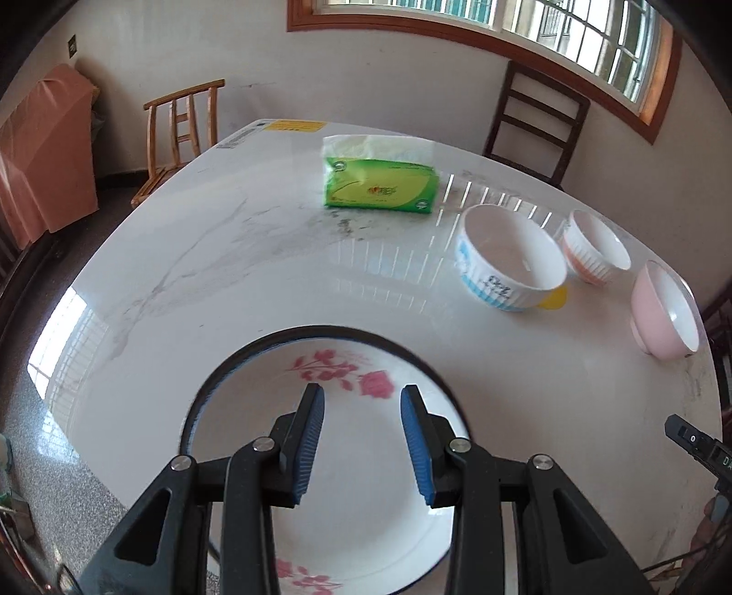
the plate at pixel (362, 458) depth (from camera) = 17.1 cm
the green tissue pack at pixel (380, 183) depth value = 29.4 cm
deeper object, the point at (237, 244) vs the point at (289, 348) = the point at (237, 244)
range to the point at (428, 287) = 26.9 cm
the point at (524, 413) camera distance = 20.2 cm
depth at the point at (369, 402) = 18.7 cm
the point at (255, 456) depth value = 7.1 cm
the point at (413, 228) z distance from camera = 31.7 cm
